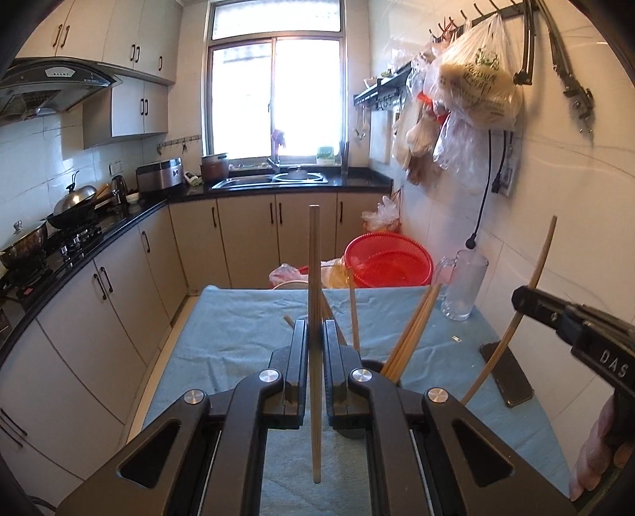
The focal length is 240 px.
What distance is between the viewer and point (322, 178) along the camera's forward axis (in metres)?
1.527

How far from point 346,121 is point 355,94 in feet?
0.816

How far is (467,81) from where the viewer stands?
1.153ft

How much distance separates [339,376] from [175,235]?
1675 millimetres

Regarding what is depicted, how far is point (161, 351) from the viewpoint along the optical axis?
3.930ft

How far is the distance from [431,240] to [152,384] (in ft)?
5.170

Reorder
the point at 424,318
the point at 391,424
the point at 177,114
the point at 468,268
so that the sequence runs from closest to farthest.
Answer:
the point at 391,424, the point at 424,318, the point at 468,268, the point at 177,114

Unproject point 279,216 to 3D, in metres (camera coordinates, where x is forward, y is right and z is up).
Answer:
(1.439, -0.218, 0.292)

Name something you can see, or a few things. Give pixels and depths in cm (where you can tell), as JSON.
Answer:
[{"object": "blue cloth", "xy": [238, 330], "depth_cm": 47.0}, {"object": "red basket", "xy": [389, 260], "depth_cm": 100.0}, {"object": "chopstick", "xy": [314, 302], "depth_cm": 11.3}, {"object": "dark holder", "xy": [372, 365]}]

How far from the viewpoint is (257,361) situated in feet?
1.327

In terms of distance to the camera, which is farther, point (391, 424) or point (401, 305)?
point (401, 305)

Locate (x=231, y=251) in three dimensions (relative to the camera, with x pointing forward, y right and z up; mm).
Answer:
(1535, -555, 85)

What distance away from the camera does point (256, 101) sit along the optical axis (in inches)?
62.88

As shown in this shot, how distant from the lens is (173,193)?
1.374 metres

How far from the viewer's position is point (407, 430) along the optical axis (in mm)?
52

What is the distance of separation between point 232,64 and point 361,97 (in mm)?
1116

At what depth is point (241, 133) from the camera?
67.69 inches

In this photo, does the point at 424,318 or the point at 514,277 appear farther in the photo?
the point at 514,277
